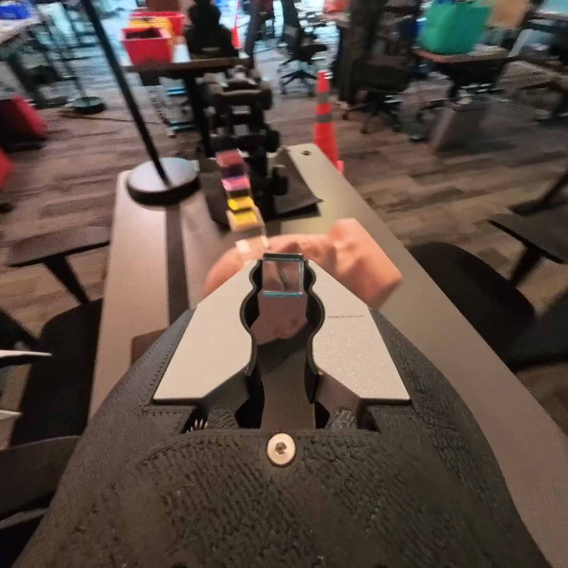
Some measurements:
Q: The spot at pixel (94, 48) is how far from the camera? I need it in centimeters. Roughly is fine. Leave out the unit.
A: 487
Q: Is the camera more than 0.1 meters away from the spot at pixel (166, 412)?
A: no
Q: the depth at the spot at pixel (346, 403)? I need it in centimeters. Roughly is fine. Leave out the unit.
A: 7
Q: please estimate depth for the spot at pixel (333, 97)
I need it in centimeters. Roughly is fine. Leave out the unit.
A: 333
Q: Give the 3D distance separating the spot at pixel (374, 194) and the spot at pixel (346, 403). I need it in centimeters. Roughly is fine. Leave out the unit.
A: 217
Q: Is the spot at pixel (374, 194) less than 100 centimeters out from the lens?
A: no
